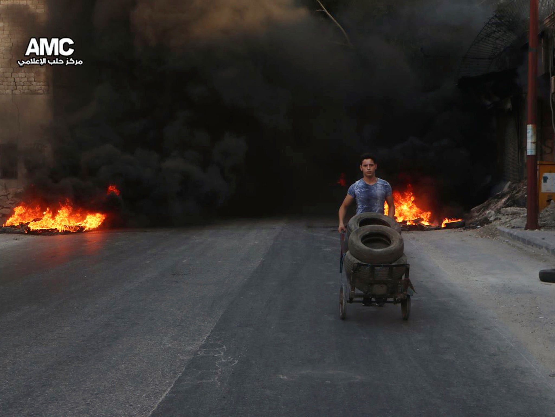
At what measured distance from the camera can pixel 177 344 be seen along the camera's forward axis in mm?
5184

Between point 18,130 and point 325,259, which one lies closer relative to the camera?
point 325,259

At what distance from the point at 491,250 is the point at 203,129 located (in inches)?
528

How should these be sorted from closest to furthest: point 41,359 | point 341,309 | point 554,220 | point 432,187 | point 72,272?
point 41,359
point 341,309
point 72,272
point 554,220
point 432,187

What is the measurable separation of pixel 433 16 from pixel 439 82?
271cm

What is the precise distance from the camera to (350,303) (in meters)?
6.96

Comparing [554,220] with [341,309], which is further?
[554,220]

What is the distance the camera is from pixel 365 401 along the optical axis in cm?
386

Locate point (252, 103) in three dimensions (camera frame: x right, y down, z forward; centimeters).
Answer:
(-99, -411, 2277)

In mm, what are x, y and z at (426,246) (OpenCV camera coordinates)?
(3202, 806, 12445)

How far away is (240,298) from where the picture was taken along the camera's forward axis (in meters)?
7.13

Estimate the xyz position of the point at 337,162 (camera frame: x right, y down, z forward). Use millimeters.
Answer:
(3044, -2319, 29266)

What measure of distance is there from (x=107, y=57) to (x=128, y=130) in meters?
3.70

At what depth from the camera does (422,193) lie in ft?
66.1

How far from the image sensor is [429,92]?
79.2ft

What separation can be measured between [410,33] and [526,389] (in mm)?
23279

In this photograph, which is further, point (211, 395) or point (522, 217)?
point (522, 217)

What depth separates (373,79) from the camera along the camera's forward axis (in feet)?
83.1

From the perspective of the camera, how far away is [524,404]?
3826 millimetres

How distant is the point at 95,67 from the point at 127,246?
44.2 feet

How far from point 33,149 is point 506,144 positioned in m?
17.2

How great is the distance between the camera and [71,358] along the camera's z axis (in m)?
4.80

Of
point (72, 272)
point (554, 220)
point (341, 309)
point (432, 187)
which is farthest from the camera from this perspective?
point (432, 187)
